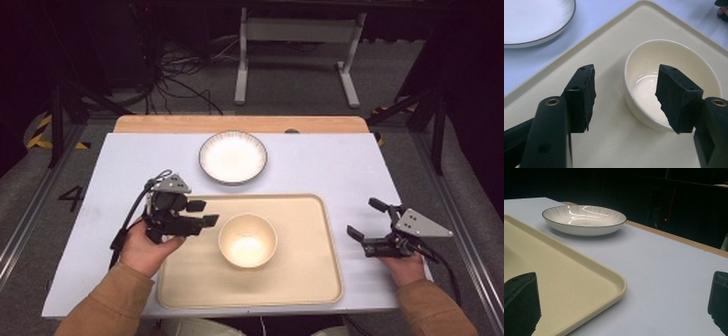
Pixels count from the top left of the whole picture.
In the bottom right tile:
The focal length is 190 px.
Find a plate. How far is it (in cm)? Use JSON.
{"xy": [583, 218], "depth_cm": 46.2}
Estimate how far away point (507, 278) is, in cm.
22.7
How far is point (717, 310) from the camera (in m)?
0.086
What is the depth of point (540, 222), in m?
0.429
